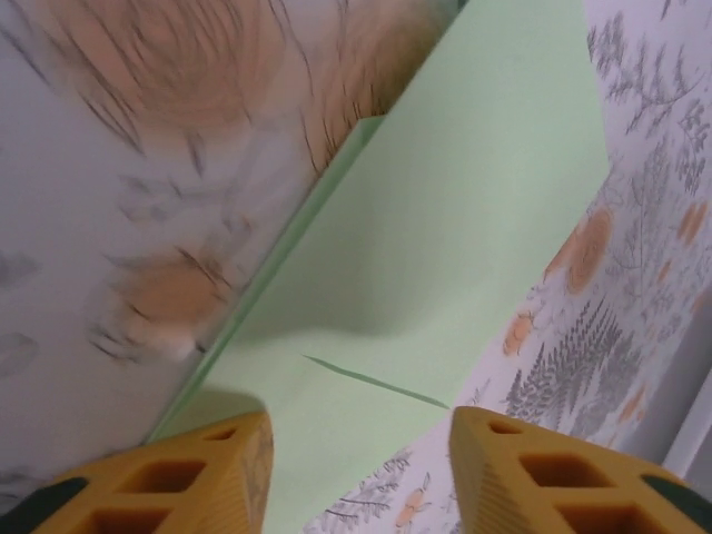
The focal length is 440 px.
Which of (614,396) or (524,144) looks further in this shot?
(614,396)

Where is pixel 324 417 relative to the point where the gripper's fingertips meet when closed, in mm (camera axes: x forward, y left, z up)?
(15, 9, -2)

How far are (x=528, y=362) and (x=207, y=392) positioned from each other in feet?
0.51

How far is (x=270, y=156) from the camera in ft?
0.24

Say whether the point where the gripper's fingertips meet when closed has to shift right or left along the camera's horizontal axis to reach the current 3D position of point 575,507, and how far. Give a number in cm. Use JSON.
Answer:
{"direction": "right", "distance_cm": 2.8}

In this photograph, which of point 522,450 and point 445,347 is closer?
point 522,450

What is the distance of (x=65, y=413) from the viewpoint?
6.5 cm

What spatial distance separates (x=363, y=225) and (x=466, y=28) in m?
0.05

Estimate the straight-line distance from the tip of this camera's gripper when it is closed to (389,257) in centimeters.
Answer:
3.9

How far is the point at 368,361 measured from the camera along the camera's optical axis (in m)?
0.11

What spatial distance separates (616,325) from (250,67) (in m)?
0.29

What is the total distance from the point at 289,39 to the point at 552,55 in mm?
84

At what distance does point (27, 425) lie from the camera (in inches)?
2.44

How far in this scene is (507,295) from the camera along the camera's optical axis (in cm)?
15.3

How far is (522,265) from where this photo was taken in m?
0.15

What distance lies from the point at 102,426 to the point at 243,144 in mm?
51

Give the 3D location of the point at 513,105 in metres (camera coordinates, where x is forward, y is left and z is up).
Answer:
(0.114, -0.042, 0.042)

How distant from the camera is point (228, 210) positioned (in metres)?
0.07

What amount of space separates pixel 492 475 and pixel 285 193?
5.7 centimetres

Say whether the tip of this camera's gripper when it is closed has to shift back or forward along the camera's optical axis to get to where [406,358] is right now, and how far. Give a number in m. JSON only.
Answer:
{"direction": "forward", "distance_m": 0.030}

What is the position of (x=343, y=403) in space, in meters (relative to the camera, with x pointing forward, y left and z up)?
(0.111, 0.002, -0.035)

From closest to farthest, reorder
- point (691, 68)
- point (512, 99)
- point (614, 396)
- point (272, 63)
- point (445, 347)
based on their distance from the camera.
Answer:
point (272, 63) → point (512, 99) → point (445, 347) → point (691, 68) → point (614, 396)

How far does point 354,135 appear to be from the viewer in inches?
3.26

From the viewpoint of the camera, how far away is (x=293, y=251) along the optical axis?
0.08m

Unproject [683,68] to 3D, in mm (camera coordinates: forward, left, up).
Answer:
(191, -146, 87)

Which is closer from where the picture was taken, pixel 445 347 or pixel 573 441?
pixel 573 441

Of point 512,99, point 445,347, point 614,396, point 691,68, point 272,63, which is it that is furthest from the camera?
point 614,396
